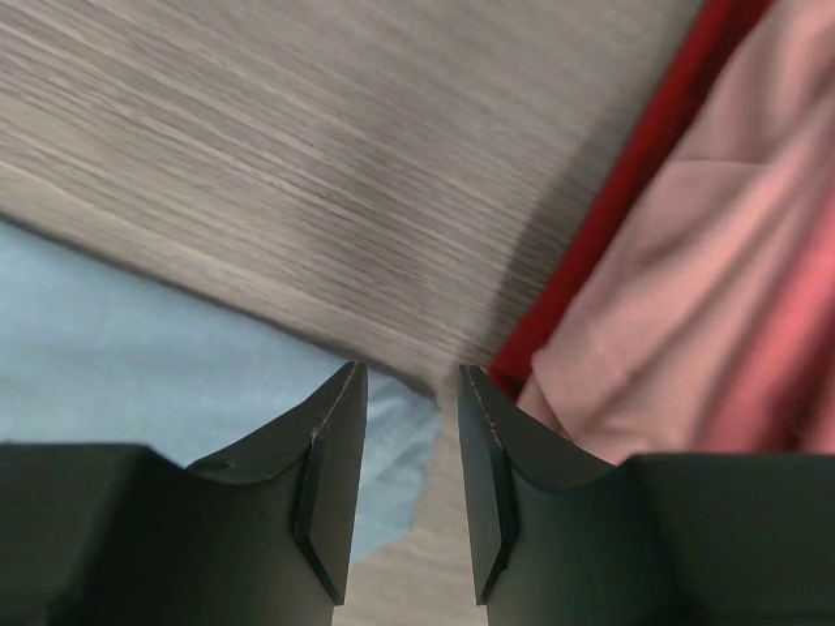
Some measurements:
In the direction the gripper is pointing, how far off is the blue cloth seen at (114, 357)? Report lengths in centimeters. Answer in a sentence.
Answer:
Projected onto the approach axis, the distance from the fingertips to the blue cloth seen at (114, 357) comes to 1.8cm.
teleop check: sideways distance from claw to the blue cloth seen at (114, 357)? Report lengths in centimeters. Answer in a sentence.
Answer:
The side-to-side move that centers the gripper on the blue cloth seen at (114, 357) is 10.3cm left.
